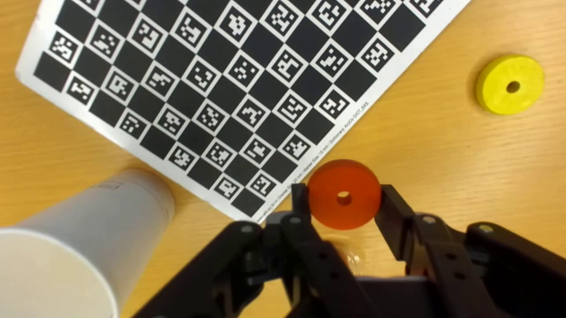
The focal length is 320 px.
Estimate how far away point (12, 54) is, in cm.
23.4
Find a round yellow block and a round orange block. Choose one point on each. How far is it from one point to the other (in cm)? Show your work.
Round yellow block: pixel (510, 85), depth ≈ 20.2 cm
Round orange block: pixel (345, 187), depth ≈ 15.5 cm
Offset in the image plane ≈ 12.6 cm
Depth offset = 20.2 − 15.5 = 4.7 cm
Total distance = √(offset in the image plane² + depth offset²) = √(12.6² + 4.7²) = 13.4 cm
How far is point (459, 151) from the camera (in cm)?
22.8
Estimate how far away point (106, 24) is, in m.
0.201
